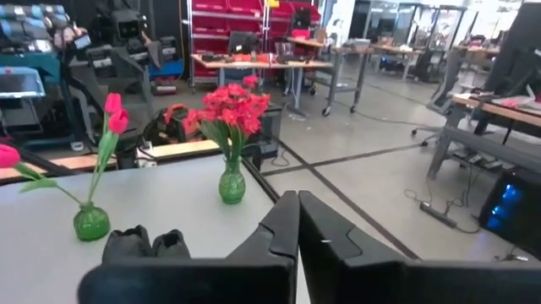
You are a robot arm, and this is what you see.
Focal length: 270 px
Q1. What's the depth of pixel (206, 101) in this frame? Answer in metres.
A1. 0.618 m.

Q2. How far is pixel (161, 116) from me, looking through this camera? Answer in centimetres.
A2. 205.7 cm.

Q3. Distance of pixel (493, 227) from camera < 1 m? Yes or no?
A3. No.

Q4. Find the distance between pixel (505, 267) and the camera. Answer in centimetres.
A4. 3.5 cm.

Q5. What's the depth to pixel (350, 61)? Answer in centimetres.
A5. 461.7 cm.

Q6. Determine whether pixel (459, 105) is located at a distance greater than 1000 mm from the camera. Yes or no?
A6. Yes.

